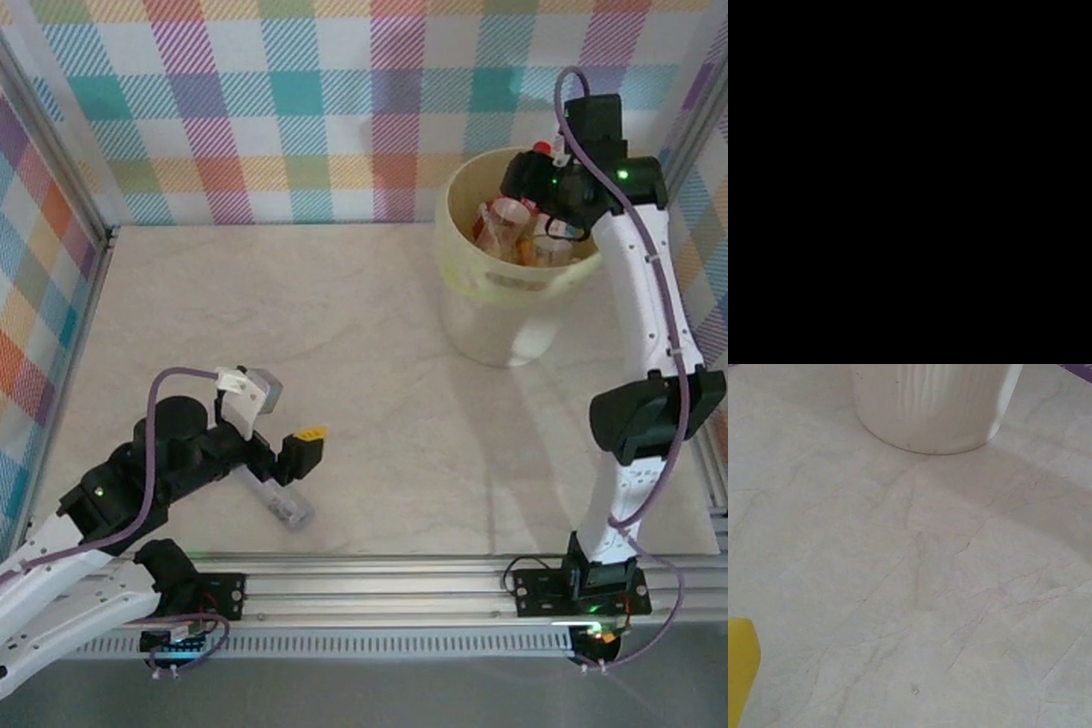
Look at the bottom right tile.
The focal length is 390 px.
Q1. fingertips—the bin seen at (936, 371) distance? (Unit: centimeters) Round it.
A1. 36 cm

